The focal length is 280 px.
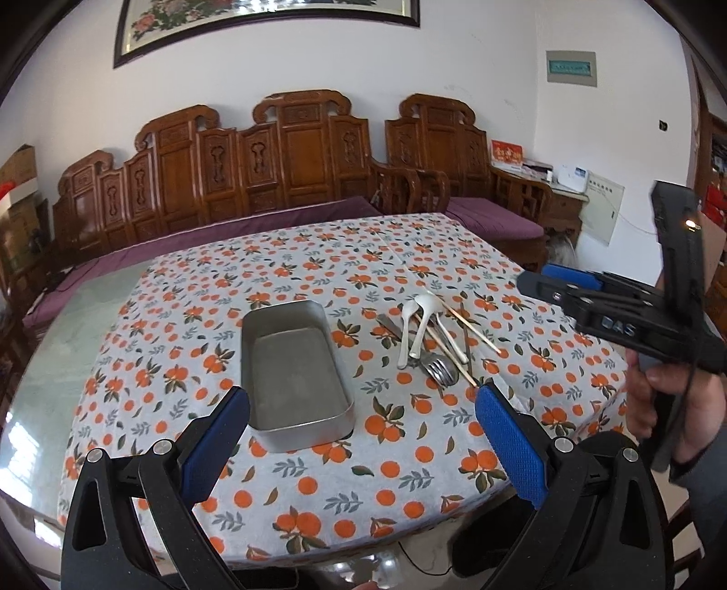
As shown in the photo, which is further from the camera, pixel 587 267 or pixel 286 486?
pixel 587 267

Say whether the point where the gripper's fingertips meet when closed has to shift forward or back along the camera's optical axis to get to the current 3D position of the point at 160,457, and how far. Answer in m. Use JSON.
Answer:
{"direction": "back", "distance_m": 0.071}

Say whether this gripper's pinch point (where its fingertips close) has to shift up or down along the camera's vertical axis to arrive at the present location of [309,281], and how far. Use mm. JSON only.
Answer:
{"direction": "up", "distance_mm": 91}

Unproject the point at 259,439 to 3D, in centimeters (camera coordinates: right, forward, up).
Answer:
(-10.8, 25.4, -13.6)

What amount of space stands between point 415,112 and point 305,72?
672 millimetres

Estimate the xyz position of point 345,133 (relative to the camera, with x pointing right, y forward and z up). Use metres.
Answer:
(-0.094, 1.283, 0.938)

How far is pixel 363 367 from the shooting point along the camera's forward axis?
38.4 centimetres

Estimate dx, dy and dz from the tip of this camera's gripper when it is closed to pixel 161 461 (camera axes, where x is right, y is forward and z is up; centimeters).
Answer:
(-6.0, -7.2, -1.1)

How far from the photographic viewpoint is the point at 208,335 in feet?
1.41

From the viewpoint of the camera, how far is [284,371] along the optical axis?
0.37m

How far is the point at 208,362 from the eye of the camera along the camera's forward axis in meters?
0.38

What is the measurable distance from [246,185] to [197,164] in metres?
0.31

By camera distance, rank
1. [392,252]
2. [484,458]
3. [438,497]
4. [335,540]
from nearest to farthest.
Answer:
[335,540]
[438,497]
[484,458]
[392,252]

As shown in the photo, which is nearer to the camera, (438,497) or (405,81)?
(438,497)

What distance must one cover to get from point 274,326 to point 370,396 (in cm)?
19.0

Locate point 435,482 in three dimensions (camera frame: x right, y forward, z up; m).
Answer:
(0.077, 0.249, -0.185)

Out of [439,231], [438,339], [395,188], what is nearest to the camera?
[438,339]

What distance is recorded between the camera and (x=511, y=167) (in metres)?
1.54

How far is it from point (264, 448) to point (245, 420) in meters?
0.21

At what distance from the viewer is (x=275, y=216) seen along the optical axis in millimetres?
1254

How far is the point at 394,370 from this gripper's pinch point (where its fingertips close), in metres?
0.26

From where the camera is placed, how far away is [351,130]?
128.1 cm

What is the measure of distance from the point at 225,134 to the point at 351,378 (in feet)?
4.68

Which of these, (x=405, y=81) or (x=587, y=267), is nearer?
(x=405, y=81)

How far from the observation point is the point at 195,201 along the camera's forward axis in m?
1.20

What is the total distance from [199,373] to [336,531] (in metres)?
0.30

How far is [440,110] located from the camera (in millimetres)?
1324
